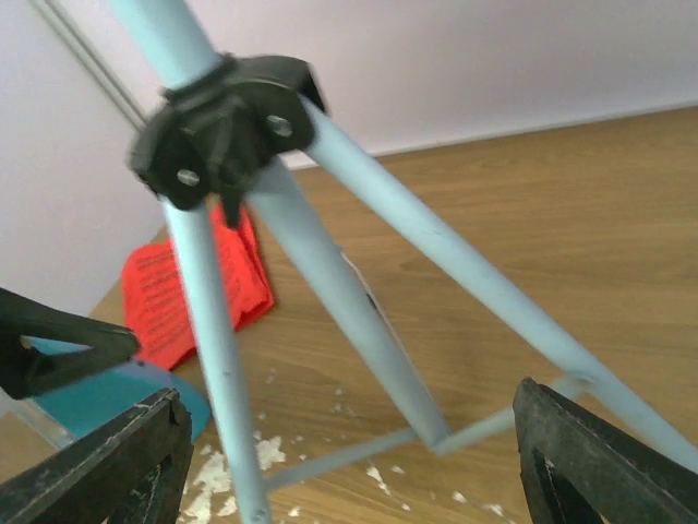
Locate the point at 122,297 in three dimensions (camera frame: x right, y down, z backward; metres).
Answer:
(-0.369, 0.055, -0.687)

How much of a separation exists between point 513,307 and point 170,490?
5.10 inches

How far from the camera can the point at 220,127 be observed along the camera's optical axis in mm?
116

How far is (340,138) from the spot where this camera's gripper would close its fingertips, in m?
0.079

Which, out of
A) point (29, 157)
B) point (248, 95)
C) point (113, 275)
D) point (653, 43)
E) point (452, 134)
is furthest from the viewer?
point (113, 275)

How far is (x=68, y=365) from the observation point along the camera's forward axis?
0.198 metres

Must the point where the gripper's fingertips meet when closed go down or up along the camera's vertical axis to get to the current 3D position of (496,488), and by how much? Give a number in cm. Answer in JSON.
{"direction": "down", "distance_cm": 11.9}

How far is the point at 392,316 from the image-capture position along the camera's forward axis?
0.427m

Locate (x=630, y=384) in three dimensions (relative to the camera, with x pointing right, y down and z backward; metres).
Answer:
(0.196, 0.085, -0.295)

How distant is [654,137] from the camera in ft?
1.460

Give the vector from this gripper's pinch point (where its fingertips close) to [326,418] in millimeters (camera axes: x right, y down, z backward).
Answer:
(-22, 104, -282)

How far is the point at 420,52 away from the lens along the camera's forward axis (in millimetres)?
537

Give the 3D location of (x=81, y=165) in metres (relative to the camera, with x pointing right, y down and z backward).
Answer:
(-0.472, -0.172, -0.741)

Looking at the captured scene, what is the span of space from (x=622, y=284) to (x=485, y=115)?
0.311 meters

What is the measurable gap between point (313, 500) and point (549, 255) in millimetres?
296

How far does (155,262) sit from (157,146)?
2.013ft

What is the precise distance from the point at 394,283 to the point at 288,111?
1.145ft

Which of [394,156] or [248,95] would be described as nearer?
[248,95]

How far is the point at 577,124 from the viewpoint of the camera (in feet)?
1.678

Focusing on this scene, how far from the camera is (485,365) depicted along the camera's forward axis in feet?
1.147

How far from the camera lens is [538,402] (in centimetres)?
8.3

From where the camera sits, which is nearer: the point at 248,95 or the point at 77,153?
the point at 248,95

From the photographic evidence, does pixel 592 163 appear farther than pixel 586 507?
Yes

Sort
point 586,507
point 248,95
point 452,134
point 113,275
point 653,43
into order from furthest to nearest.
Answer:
point 113,275, point 452,134, point 653,43, point 248,95, point 586,507

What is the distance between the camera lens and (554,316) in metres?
0.354

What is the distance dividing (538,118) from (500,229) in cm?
19.7

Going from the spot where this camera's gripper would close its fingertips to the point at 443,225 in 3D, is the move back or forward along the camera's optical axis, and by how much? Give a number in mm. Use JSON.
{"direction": "forward", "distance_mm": 52}
